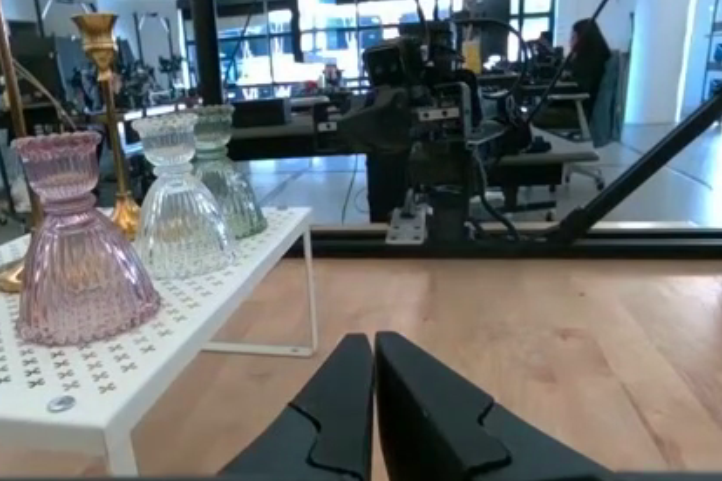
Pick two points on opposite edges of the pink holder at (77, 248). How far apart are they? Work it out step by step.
True size ≈ 9.6 cm
Opposite edges: (84, 131), (90, 342)
Size in the image = sqrt((90 - 84)^2 + (342 - 131)^2) = 211 px
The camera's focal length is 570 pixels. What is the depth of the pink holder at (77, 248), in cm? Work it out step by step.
Depth = focal length * true size / size in the image = 570 * 9.6 / 211 = 25.9 cm
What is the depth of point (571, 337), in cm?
52.1
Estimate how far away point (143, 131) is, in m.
0.33
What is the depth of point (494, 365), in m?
0.48
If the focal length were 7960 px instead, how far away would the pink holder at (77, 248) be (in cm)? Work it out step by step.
Depth = focal length * true size / size in the image = 7960 * 9.6 / 211 = 362.2 cm
